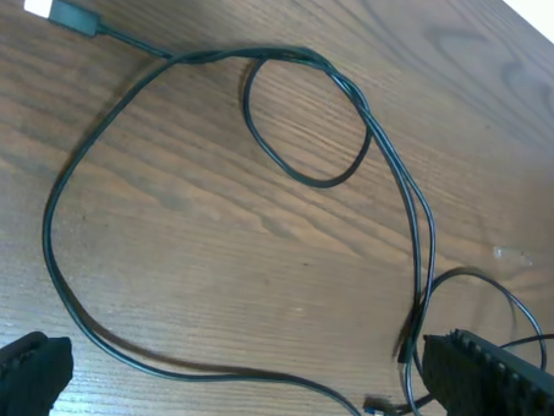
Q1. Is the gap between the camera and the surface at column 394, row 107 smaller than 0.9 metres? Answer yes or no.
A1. Yes.

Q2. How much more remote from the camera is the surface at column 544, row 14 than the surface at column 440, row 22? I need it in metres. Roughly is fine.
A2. 0.09 metres.

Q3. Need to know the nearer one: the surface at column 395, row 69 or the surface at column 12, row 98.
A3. The surface at column 12, row 98 sits closer.

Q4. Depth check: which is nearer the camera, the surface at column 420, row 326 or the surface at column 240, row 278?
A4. The surface at column 240, row 278, I think.

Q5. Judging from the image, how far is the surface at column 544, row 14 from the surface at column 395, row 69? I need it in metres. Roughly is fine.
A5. Roughly 0.28 metres in a straight line.

